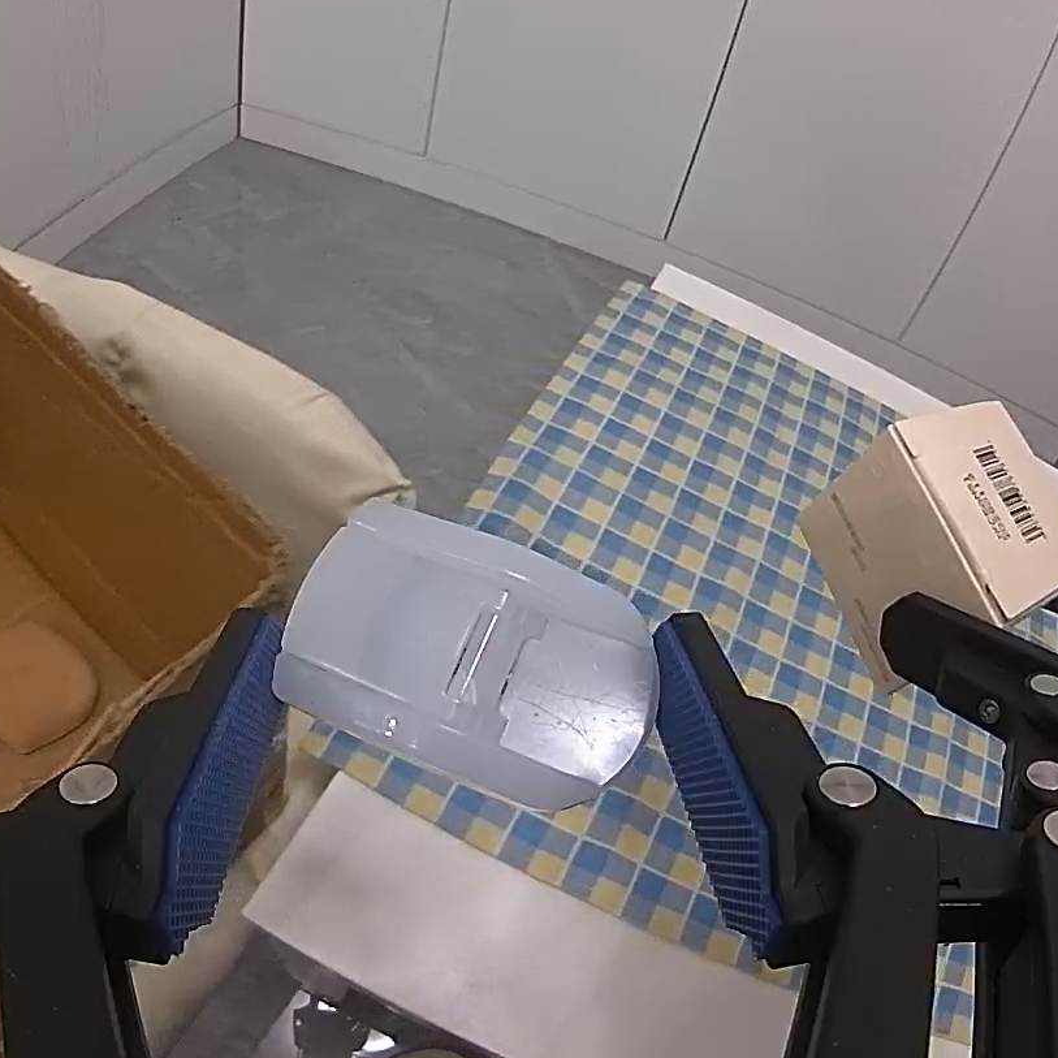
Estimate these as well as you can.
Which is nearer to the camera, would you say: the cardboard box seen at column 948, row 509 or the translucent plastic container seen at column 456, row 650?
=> That would be the translucent plastic container.
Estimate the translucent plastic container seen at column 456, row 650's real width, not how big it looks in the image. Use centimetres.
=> That'd be about 3.5 centimetres.
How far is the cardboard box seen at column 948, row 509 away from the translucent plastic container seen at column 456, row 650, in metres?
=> Approximately 0.108 metres.
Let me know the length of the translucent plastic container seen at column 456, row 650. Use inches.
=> Around 2.2 inches long.
